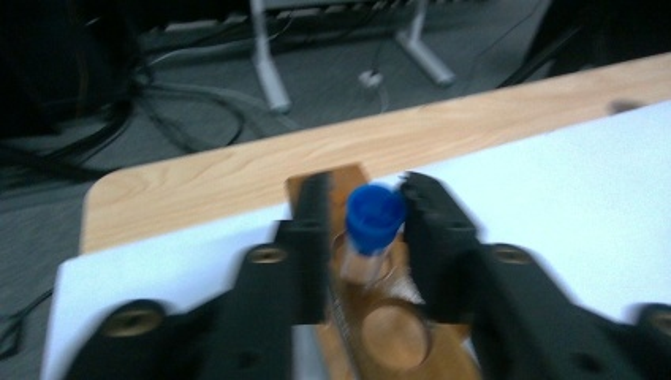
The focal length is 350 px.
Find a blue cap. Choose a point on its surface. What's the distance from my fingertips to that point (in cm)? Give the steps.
Where the fingertips would meet: pixel (364, 213), depth ≈ 11.4 cm
Blue cap: pixel (375, 206), depth ≈ 8.7 cm
Forward = object depth − fingertip depth = 8.7 − 11.4 = -2.7 cm
Right of the fingertips ≈ 0.1 cm
Down from the fingertips ≈ -0.3 cm
Straight-line distance = √(forward² + right² + down²) = √((-2.7)² + 0.1² + (-0.3)²) = 2.7 cm
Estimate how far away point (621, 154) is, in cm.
30.4
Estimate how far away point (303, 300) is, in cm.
8.2
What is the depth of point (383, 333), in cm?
10.6
